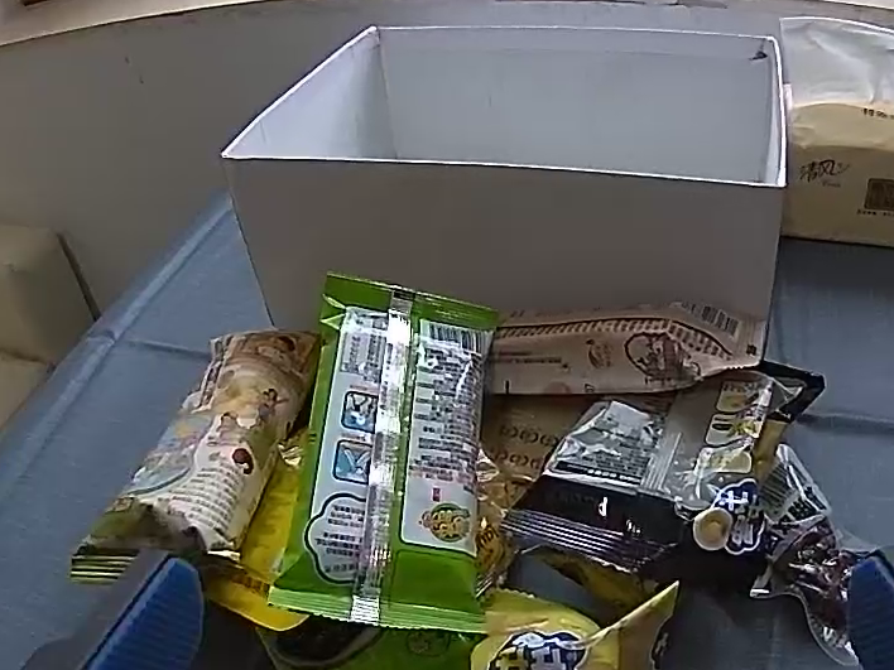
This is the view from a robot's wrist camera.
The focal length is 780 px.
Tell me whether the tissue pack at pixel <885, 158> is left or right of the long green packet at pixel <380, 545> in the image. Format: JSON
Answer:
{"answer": "right"}
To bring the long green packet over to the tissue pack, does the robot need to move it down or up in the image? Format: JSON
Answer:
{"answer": "up"}
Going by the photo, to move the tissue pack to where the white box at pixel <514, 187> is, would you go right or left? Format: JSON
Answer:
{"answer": "left"}
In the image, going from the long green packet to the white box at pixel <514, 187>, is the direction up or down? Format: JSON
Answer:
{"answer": "up"}
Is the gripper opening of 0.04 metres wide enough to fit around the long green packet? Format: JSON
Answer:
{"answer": false}
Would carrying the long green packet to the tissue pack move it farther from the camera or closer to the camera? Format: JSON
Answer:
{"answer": "farther"}
